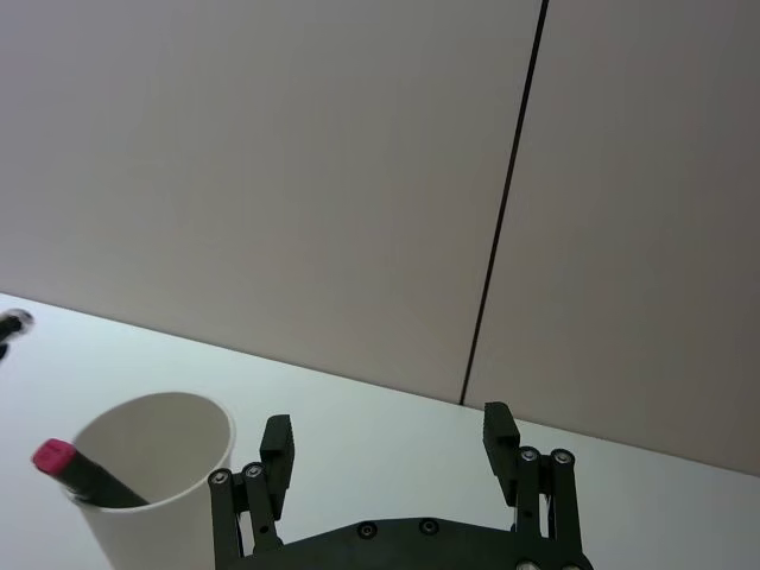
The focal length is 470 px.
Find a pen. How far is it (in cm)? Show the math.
Pixel: (93, 486)
Endpoints: (76, 498), (100, 465)
Size in pixels = sqrt((100 - 76)**2 + (498 - 465)**2) = 41 px
Physical size ~ 1.8 cm
Depth = focal length * physical size / size in pixels = 470 * 1.8 / 41 = 20.6 cm
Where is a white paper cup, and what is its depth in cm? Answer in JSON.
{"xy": [162, 442], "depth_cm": 29.3}
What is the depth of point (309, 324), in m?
0.47
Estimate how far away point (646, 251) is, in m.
0.35
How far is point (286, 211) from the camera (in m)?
0.42
